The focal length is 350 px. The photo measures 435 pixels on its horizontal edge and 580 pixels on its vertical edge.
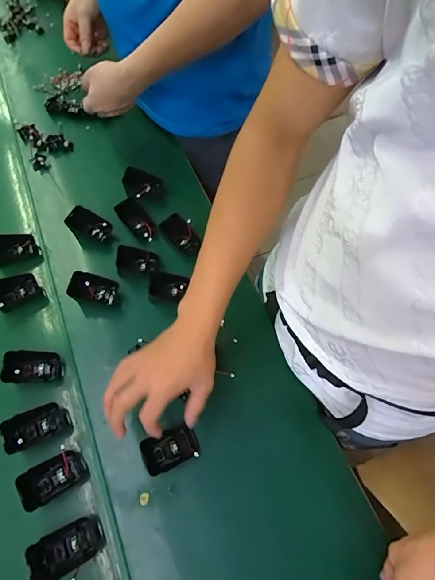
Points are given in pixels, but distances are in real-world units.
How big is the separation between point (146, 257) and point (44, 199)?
0.725 ft

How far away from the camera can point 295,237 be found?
14.77 inches

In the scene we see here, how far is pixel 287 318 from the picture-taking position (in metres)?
0.387

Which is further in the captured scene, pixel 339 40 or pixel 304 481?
pixel 304 481

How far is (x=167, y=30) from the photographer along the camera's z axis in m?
0.480

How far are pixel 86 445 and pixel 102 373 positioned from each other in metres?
0.095

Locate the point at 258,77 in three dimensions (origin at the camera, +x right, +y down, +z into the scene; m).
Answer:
(0.070, -0.367, 0.602)

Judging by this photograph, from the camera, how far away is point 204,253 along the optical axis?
1.301 ft

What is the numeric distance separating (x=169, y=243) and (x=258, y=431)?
1.068ft

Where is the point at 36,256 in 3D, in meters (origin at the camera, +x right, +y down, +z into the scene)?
(-0.303, -0.056, 0.585)

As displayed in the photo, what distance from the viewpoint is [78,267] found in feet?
1.919

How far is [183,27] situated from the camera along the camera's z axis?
471 mm

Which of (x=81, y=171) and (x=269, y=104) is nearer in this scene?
(x=269, y=104)

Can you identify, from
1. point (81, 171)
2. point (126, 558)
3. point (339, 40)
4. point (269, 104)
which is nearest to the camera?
point (339, 40)

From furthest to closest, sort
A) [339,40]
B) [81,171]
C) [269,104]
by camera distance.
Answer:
[81,171], [269,104], [339,40]

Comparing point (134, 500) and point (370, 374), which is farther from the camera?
point (134, 500)

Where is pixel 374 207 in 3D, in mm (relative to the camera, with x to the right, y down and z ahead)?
(114, -60, 253)

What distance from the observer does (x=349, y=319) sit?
29.8 cm

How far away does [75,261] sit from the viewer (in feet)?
1.921

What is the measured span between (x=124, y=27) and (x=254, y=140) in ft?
1.190

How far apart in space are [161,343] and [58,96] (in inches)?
25.08

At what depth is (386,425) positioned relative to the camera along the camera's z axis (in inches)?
15.85

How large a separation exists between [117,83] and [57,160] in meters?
0.217
